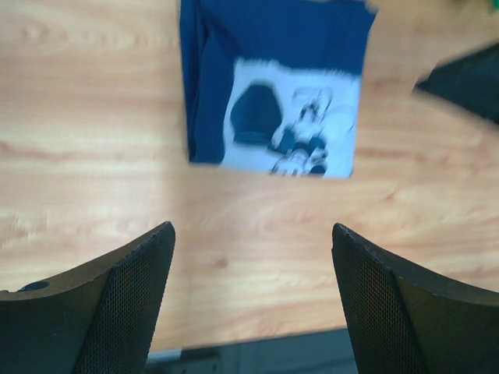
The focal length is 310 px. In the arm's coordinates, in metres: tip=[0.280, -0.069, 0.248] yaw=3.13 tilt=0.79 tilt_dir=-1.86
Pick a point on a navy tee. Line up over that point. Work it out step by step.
Navy tee: at (273, 86)
Where the gripper would land: (202, 185)
Offset right in the picture ≈ 0.073 m
Offset up in the picture ≈ 0.113 m
Picture right, in the arm's axes = (cos(yaw), sin(yaw)) = (cos(3.13), sin(3.13)) = (-1.000, 0.012)
Picture up, in the arm's axes = (-sin(yaw), cos(yaw)) = (-0.012, -1.000)
Move = offset right * picture right + offset up * picture up = 0.073 * (-1.000, 0.012) + 0.113 * (-0.012, -1.000) = (-0.074, -0.112) m
Goal = tip + move = (0.280, -0.069) + (-0.074, -0.112) = (0.206, -0.181) m
Distance to move = sqrt((-0.074)^2 + (-0.112)^2) = 0.134 m
Already lined up (within 0.02 m)? 0.134 >= 0.02, so no
